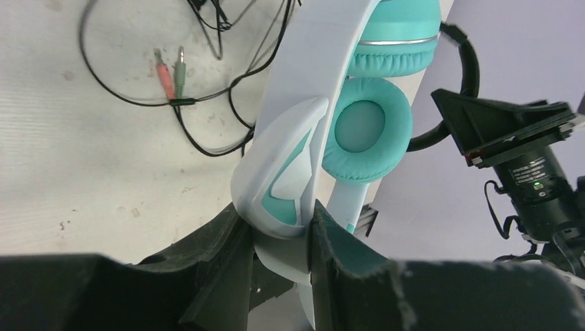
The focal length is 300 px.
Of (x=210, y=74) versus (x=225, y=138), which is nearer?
(x=210, y=74)

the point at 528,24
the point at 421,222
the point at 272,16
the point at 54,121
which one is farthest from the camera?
the point at 421,222

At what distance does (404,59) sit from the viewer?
0.477 feet

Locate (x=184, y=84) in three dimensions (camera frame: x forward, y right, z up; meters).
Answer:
(0.288, -0.103, 0.082)

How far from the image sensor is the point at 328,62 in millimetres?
109

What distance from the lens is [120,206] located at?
0.29 m

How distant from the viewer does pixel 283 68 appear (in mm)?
113

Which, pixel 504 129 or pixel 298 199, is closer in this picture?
pixel 298 199

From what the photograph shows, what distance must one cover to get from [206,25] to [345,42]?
0.22m

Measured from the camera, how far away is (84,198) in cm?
26.3

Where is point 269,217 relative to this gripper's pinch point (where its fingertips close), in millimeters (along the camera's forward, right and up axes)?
(-38, -3, -1)

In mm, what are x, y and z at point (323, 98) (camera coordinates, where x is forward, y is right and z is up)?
(108, 12, 25)

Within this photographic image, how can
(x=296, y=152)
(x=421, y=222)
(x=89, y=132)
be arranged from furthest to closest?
(x=421, y=222) → (x=89, y=132) → (x=296, y=152)

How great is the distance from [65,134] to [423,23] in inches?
10.25

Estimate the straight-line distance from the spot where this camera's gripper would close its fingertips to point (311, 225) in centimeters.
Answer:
4.4

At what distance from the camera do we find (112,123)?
0.25 meters

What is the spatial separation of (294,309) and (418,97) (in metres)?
0.64

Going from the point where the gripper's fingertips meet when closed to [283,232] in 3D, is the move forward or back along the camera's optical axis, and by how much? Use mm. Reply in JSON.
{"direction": "back", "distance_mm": 35}

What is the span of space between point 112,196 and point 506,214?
31.60 inches

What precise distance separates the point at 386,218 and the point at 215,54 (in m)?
0.74

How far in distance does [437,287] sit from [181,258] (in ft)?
0.20

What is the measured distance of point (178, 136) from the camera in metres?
0.31

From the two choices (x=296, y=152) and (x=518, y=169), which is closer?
(x=296, y=152)

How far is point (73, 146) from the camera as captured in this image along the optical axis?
0.24 metres

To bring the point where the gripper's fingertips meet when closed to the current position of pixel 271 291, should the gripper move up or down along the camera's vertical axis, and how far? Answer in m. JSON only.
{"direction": "down", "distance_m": 0.233}

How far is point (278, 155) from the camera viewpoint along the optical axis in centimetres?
10.3

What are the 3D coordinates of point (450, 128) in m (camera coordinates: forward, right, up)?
(0.335, 0.180, 0.046)
